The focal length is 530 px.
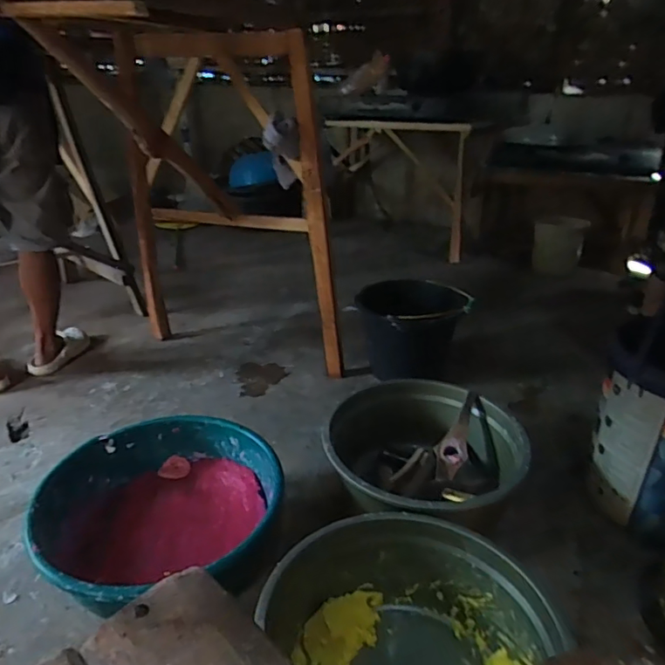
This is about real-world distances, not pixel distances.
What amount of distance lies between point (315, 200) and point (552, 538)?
0.963 meters

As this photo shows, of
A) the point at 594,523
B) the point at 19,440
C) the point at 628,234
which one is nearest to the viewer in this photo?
the point at 594,523

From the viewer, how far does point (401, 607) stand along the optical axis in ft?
2.962

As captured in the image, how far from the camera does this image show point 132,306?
2.010 meters

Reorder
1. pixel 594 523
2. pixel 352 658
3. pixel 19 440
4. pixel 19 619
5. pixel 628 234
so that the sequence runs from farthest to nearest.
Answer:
pixel 628 234 → pixel 19 440 → pixel 594 523 → pixel 19 619 → pixel 352 658

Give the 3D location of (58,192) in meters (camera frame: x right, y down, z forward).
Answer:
(-0.747, -0.381, 1.439)

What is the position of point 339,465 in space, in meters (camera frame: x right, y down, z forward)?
(0.012, 0.252, 1.004)

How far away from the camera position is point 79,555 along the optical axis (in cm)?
93.3

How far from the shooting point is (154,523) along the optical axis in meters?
1.002

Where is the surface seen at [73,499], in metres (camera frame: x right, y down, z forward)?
(-0.492, 0.318, 1.006)

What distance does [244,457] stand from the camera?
1.113 metres

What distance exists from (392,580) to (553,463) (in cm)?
46.5

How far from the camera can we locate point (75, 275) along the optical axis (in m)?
2.249

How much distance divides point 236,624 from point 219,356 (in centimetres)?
114.3

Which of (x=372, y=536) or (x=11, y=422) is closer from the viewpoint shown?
(x=372, y=536)

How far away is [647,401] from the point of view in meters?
0.921

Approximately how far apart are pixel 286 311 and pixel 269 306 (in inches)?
3.23

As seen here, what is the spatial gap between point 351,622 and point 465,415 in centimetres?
51.8

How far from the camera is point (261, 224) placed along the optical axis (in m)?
1.496

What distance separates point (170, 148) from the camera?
4.280ft

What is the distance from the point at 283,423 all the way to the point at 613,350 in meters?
0.800

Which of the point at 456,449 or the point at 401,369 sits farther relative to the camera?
the point at 401,369

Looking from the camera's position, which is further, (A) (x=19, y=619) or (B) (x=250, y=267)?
(B) (x=250, y=267)
